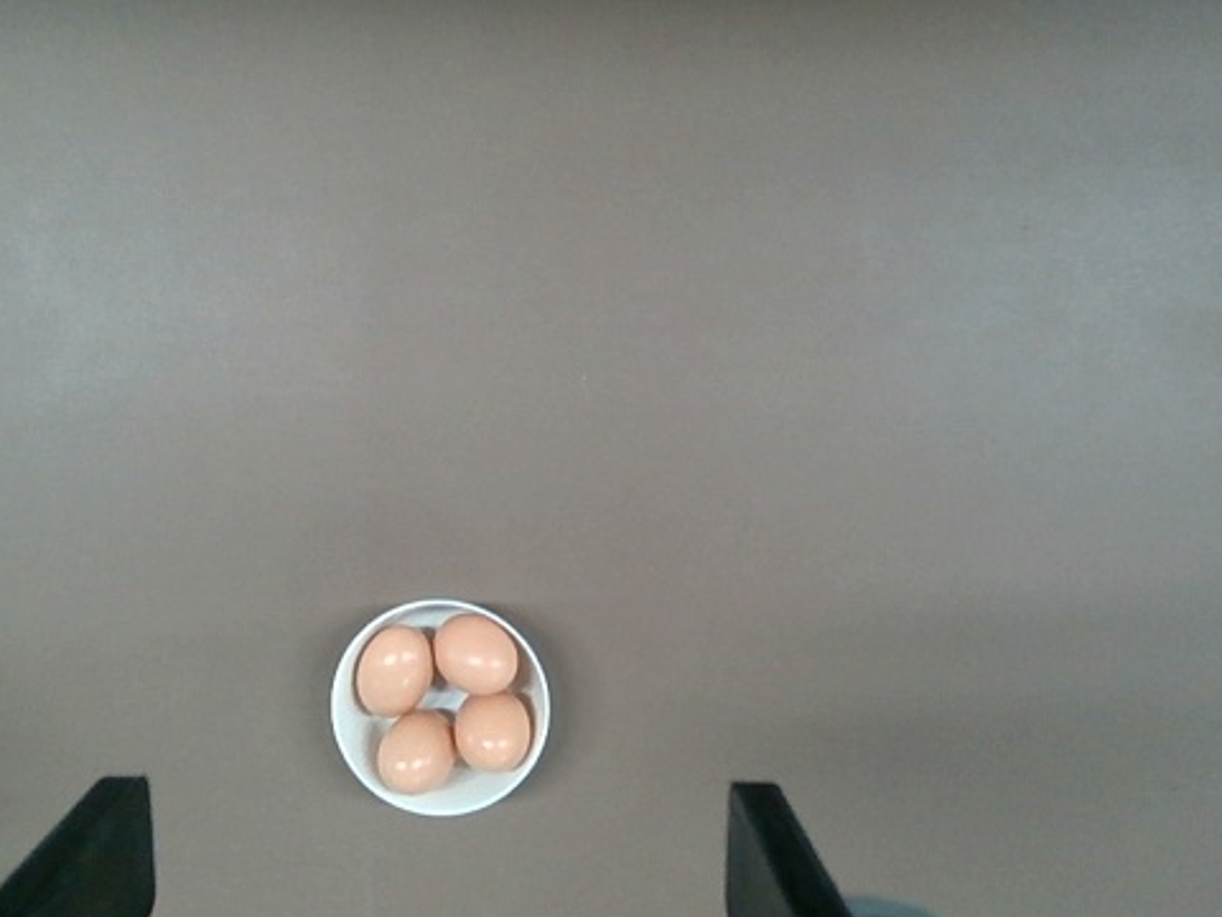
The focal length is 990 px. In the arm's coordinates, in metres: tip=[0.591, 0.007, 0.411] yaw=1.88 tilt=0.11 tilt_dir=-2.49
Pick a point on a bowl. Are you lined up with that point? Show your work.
Bowl: pixel (469, 790)
Going straight down, the gripper lands at: (515, 539)
Error right in the image: about -0.026 m
Error up in the image: about -0.133 m
Image right, in the arm's axes = (cos(yaw), sin(yaw)) = (cos(1.88), sin(1.88)) = (-0.304, 0.953)
Image up, in the arm's axes = (-sin(yaw), cos(yaw)) = (-0.953, -0.304)
Move = error right * image right + error up * image up = -0.026 * (-0.304, 0.953) + (-0.133) * (-0.953, -0.304) = (0.135, 0.016) m
Target = tip + move = (0.591, 0.007) + (0.135, 0.016) = (0.726, 0.023) m
Length of the move = sqrt(0.135^2 + 0.016^2) = 0.136 m
Lined up (within 0.02 m)? 0.136 >= 0.02, so no
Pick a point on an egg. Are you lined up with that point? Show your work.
Egg: pixel (474, 655)
Going straight down, the gripper lands at: (515, 539)
Error right in the image: about -0.021 m
Error up in the image: about -0.056 m
Image right, in the arm's axes = (cos(yaw), sin(yaw)) = (cos(1.88), sin(1.88)) = (-0.304, 0.953)
Image up, in the arm's axes = (-sin(yaw), cos(yaw)) = (-0.953, -0.304)
Move = error right * image right + error up * image up = -0.021 * (-0.304, 0.953) + (-0.056) * (-0.953, -0.304) = (0.060, -0.003) m
Target = tip + move = (0.591, 0.007) + (0.060, -0.003) = (0.651, 0.004) m
Length of the move = sqrt(0.060^2 + (-0.003)^2) = 0.060 m
Lined up (within 0.02 m)? 0.060 >= 0.02, so no
